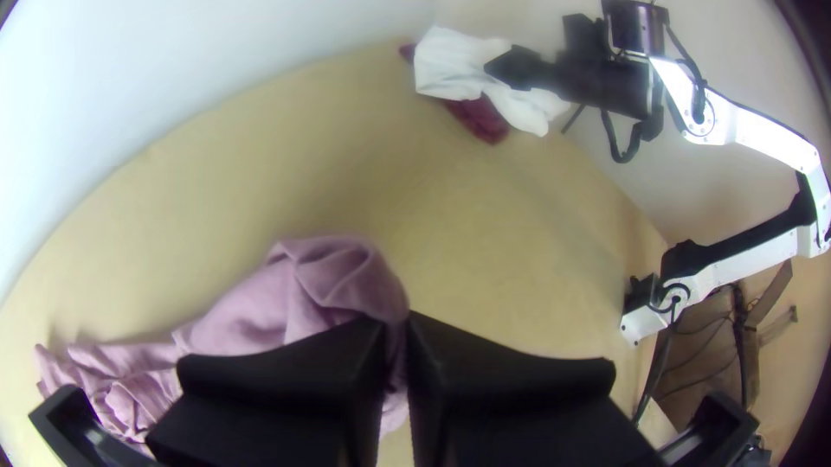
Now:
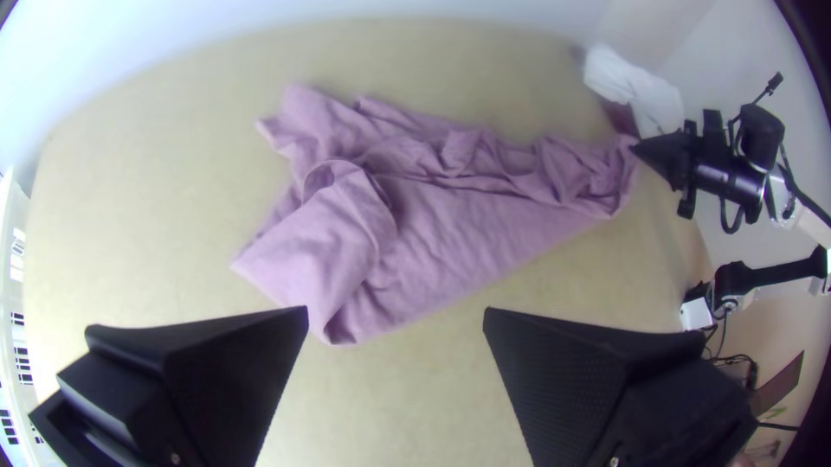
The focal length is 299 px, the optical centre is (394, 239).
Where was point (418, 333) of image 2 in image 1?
out of view
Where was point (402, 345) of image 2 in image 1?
out of view
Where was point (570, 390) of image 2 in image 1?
on the gripper
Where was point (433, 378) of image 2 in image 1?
out of view
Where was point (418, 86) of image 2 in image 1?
[185, 242]
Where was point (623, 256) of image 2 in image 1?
[510, 331]
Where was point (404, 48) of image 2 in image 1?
[172, 184]
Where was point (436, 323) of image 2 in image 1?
out of view
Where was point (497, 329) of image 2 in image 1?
on the gripper
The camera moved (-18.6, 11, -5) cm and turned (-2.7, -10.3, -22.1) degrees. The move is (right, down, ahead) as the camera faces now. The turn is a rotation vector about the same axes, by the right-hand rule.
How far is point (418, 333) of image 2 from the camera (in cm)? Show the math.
In image 1: out of view, so can't triangulate
Depth ~ 23.6 cm
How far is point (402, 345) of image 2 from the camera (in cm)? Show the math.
In image 1: out of view, so can't triangulate
Depth ~ 22.9 cm
